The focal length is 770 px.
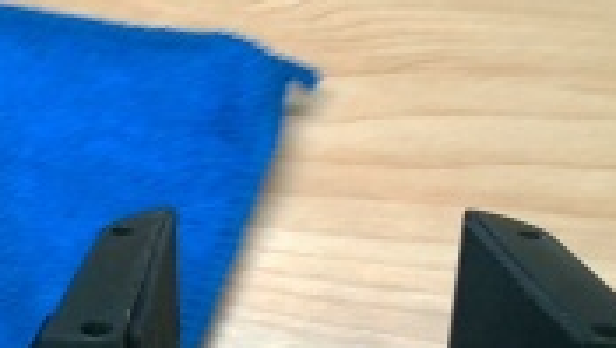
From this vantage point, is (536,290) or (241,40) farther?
(241,40)

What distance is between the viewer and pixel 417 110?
185mm

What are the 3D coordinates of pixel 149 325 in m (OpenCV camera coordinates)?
(-0.017, 0.016, 0.081)

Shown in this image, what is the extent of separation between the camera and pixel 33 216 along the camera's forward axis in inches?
6.29

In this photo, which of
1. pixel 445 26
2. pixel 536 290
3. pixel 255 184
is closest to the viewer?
pixel 536 290

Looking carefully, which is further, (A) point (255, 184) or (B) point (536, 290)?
(A) point (255, 184)

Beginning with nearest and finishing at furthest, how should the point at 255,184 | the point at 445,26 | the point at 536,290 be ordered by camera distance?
1. the point at 536,290
2. the point at 255,184
3. the point at 445,26

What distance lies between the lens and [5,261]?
15.2 cm

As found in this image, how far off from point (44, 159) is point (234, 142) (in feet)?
0.14

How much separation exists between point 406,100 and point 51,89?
8.6 cm

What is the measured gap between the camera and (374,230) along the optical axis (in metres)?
0.16

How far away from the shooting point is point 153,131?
6.85 inches

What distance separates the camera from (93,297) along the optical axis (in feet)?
0.26

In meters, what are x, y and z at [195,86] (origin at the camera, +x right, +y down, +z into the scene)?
(-0.026, -0.020, 0.179)

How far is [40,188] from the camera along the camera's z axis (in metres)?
0.17

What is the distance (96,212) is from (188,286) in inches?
1.12

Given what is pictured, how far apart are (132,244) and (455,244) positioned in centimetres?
8.4

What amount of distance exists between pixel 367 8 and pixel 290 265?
0.09 m

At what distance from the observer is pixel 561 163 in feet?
0.57

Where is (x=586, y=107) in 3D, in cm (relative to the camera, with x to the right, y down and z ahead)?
(6.5, -1.5, 18.6)

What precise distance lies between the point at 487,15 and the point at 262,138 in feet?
0.26

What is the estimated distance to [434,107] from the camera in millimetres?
186

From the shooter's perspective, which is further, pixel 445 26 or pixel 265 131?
pixel 445 26
